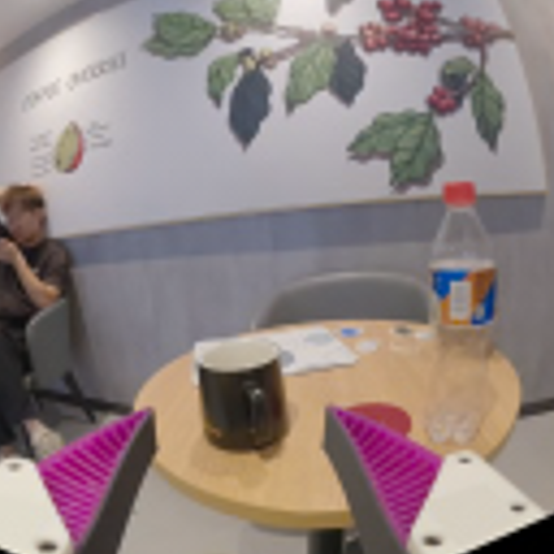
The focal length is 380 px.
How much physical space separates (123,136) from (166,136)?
0.788 feet

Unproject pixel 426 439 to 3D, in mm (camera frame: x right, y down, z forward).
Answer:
(161, 170, 351)

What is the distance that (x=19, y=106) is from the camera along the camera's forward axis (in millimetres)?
1697

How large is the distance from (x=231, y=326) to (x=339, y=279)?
60.5cm

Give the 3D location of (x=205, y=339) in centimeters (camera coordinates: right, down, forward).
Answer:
(-33.5, 29.9, 176.4)

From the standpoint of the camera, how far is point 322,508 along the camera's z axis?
275 millimetres

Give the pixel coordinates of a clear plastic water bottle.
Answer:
[465,253]

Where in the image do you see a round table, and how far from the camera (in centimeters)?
(274, 482), 31.8 centimeters

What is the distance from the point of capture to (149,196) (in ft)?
5.337

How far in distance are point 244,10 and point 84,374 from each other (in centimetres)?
215.6

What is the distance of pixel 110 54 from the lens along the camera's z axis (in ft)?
4.930

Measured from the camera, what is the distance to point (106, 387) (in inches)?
79.51

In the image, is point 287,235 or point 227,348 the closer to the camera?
point 227,348

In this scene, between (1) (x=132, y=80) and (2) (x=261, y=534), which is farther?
(1) (x=132, y=80)

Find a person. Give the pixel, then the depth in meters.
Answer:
(19,300), 1.642 meters

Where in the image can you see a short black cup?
[240, 396]

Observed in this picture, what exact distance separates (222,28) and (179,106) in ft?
1.330

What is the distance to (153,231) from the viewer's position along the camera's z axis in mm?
1684

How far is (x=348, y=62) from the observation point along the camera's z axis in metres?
1.306

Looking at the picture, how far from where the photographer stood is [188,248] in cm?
166.7

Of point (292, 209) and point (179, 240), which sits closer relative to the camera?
point (292, 209)
